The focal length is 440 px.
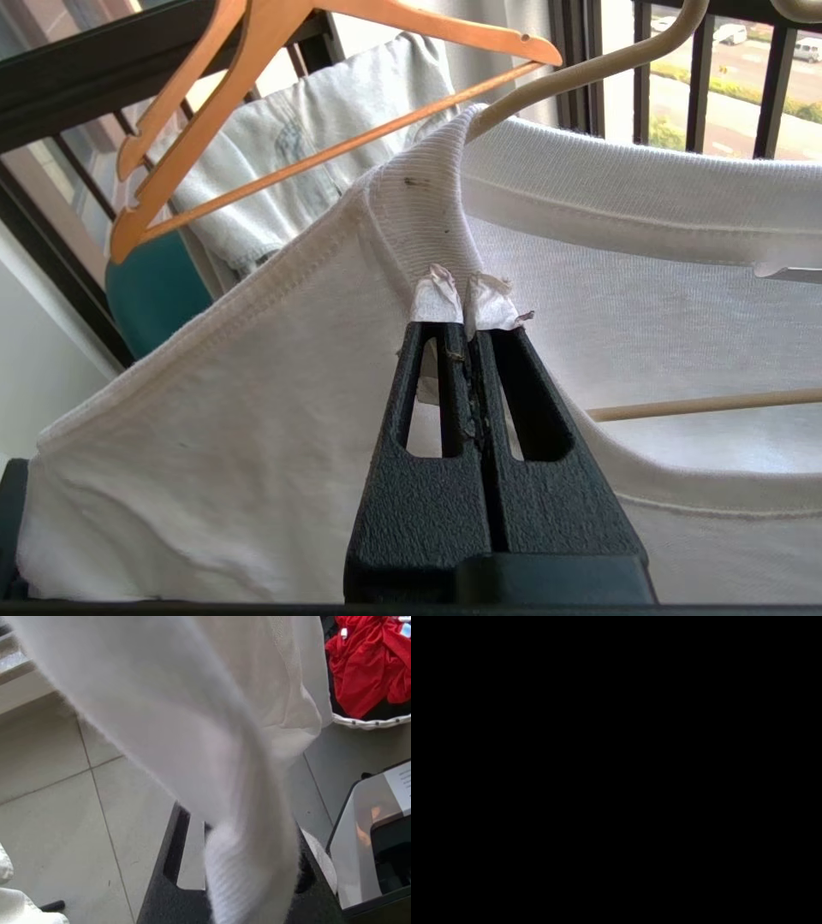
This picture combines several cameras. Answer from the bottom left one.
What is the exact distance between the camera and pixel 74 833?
4.500 feet

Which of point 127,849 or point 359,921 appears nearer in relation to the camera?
point 359,921

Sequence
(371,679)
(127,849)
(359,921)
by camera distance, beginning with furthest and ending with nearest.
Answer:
(127,849) → (371,679) → (359,921)

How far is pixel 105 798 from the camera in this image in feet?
4.490

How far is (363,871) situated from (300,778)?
1.544ft

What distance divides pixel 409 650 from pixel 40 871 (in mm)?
1190

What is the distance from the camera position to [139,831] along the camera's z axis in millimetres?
1332

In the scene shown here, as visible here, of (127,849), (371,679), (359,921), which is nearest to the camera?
(359,921)

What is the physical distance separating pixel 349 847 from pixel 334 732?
1.460ft

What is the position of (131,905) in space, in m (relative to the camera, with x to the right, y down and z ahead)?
(-0.223, 0.405, 1.301)

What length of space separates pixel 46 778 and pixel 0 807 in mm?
188

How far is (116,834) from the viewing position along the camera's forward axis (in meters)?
1.346

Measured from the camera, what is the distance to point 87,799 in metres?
1.378

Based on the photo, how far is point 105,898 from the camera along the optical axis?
1.328 meters

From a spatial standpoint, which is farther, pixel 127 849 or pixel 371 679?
pixel 127 849

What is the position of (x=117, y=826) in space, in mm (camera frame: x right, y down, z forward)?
(-272, 173, 1349)

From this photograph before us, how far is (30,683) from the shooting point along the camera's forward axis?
128.6 centimetres

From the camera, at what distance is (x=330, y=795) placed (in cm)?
122.0

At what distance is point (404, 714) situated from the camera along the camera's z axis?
3.051 ft

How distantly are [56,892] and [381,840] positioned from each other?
0.969 metres

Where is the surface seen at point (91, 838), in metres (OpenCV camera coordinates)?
(-0.356, 0.213, 1.360)

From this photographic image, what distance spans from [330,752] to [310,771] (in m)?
0.075
